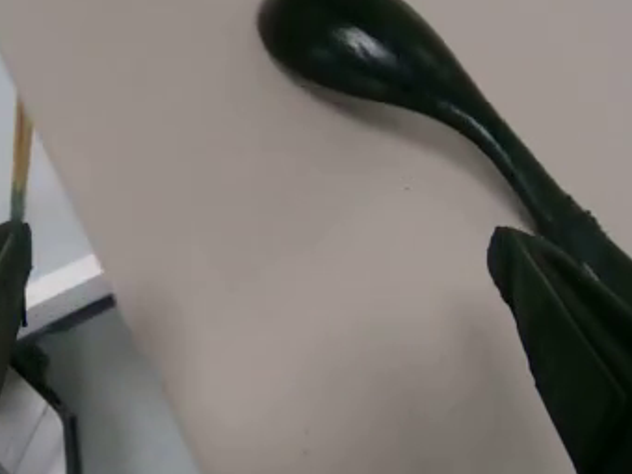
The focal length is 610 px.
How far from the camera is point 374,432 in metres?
0.201

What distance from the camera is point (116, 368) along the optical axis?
0.847 m

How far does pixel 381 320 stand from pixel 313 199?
4.7cm

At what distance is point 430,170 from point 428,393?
77 mm

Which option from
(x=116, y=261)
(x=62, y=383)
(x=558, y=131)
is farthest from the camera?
(x=62, y=383)

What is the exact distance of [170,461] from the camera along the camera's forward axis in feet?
2.767

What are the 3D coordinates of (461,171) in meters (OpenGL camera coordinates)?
(0.051, 0.023, -0.228)

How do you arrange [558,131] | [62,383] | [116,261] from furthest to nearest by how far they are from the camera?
[62,383]
[558,131]
[116,261]

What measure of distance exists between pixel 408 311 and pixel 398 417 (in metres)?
0.035

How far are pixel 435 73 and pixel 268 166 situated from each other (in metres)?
0.060

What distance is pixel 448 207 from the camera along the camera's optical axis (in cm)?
22.4

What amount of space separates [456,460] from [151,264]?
11.9cm

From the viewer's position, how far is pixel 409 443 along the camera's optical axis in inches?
8.01

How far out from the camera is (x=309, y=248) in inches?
8.14

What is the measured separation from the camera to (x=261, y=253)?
0.661 feet

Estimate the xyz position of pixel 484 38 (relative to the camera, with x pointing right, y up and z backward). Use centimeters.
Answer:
(6.2, 7.5, -24.4)

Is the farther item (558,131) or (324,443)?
(558,131)

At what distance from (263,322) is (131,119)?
0.081 meters

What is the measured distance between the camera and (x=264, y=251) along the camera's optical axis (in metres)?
0.202

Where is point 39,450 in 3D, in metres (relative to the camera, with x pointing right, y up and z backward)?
(-0.326, -0.254, -0.671)

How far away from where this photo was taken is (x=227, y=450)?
18.6 centimetres
